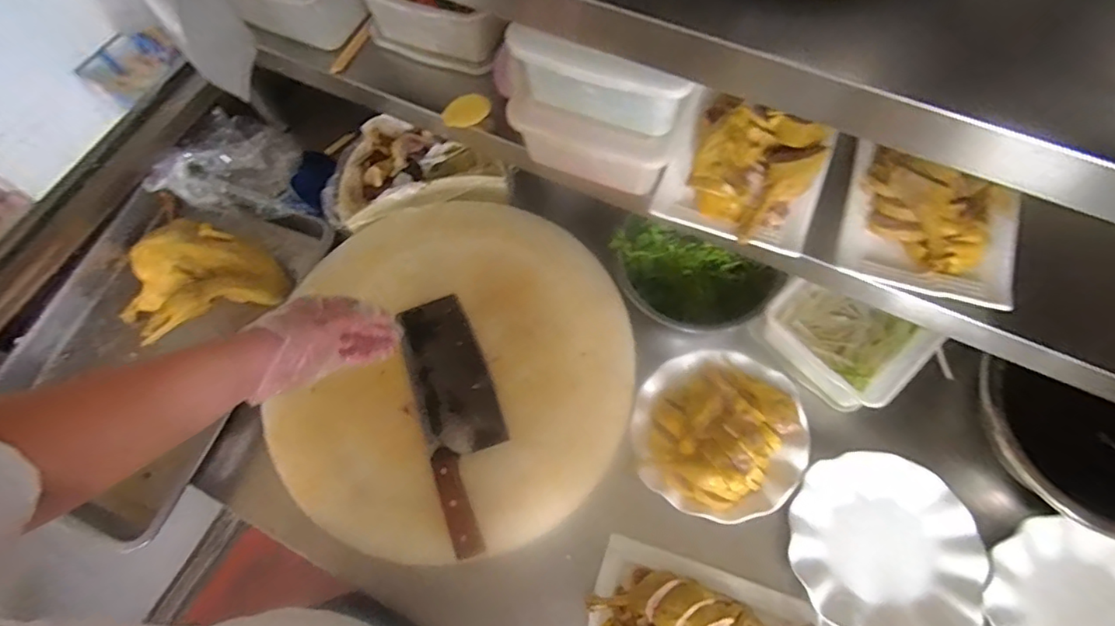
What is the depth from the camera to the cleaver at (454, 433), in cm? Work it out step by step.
Edge pixels: (422, 303), (482, 552)
Physical size across the view ≈ 30.8 cm
Apparent size = √((482 - 422)² + (552 - 303)²) = 256 px
Focal length ≈ 550 px
Distance from the camera = focal length · physical size / apparent size = 550 · 30.8 / 256 = 66.2 cm
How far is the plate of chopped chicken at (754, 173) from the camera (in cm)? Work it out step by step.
Edge pixels: (672, 148), (820, 194)
Physical size across the view ≈ 15.6 cm
Apparent size = √((820 - 672)² + (194 - 148)²) = 155 px
Distance from the camera = focal length · physical size / apparent size = 550 · 15.6 / 155 = 55.4 cm
